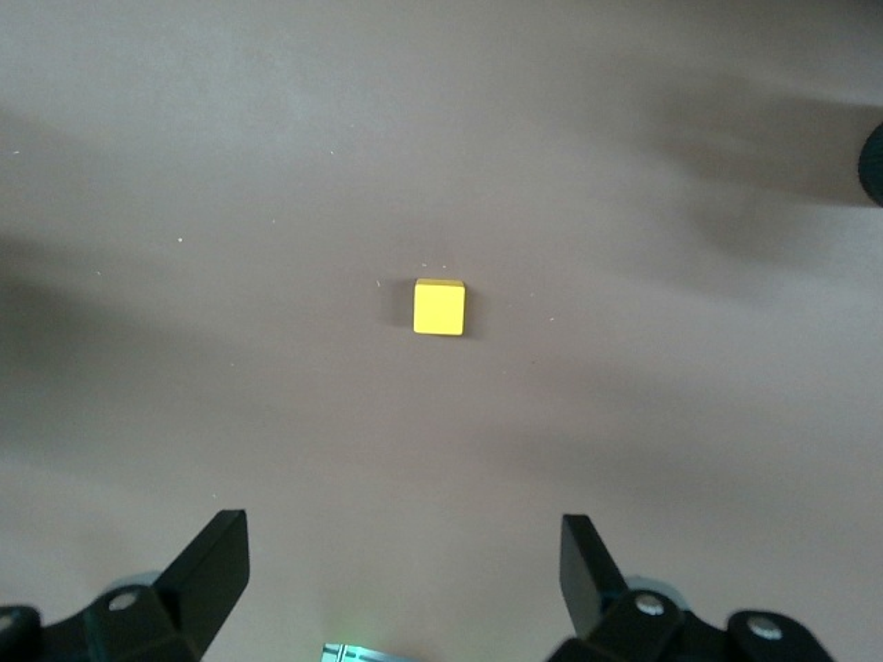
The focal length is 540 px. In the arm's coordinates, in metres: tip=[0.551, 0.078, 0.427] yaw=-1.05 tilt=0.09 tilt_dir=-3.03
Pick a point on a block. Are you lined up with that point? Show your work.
Block: pixel (439, 299)
Where the gripper would land: (443, 318)
Gap right in the image ≈ -0.004 m
Gap up in the image ≈ 0.019 m
Image right, in the arm's axes = (cos(yaw), sin(yaw)) = (cos(-1.05), sin(-1.05)) = (0.498, -0.867)
Image up, in the arm's axes = (-sin(yaw), cos(yaw)) = (0.867, 0.498)
Move = gap right × image right + gap up × image up = -0.004 × (0.498, -0.867) + 0.019 × (0.867, 0.498) = (0.014, 0.013) m
New position = tip + move = (0.551, 0.078) + (0.014, 0.013) = (0.565, 0.091) m
Distance to move = √(0.014² + 0.013²) = 0.019 m
Lined up (within 0.02 m)? 0.019 < 0.02, so yes
